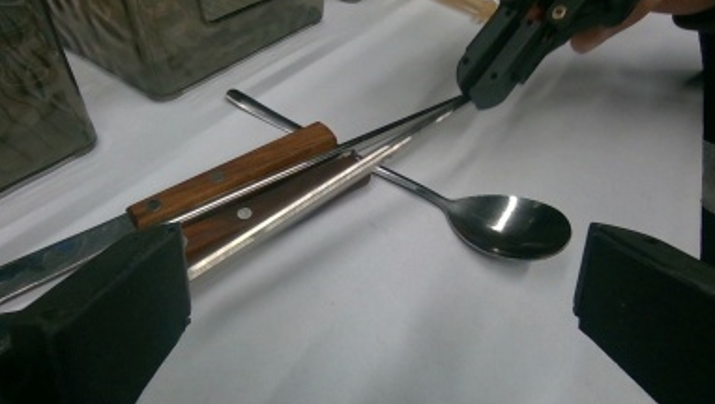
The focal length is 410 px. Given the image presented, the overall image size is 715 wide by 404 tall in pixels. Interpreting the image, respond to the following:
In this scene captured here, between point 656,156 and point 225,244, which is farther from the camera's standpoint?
point 656,156

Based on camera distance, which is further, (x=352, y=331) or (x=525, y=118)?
(x=525, y=118)

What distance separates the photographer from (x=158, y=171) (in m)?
0.184

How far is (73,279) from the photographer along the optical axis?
6.4 centimetres

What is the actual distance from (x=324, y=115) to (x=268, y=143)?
1.92 inches

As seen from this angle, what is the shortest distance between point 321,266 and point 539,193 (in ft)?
0.399

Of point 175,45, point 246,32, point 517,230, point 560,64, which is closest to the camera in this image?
point 517,230

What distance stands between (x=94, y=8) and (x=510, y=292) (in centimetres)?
23.4

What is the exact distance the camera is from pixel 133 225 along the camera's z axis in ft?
0.510

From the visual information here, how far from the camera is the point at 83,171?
0.582 ft

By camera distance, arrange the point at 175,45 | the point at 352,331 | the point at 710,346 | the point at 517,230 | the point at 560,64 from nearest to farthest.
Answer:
the point at 710,346, the point at 352,331, the point at 517,230, the point at 175,45, the point at 560,64

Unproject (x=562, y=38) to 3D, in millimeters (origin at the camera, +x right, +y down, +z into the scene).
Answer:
(91, -72, 183)

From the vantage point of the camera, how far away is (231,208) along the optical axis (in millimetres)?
165

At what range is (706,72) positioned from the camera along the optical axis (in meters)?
0.334

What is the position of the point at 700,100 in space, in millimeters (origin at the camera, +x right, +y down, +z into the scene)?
(247, -73, 300)

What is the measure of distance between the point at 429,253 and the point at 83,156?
16.3 cm

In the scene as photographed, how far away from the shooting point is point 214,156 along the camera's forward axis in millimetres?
195

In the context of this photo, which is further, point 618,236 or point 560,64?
point 560,64

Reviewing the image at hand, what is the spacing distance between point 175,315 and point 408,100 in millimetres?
202

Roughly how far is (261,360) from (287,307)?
2.1cm

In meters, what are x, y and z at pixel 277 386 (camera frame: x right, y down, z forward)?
(-0.026, 0.060, 0.130)

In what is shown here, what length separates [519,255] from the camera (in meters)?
0.166

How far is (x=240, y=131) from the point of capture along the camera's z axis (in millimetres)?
209
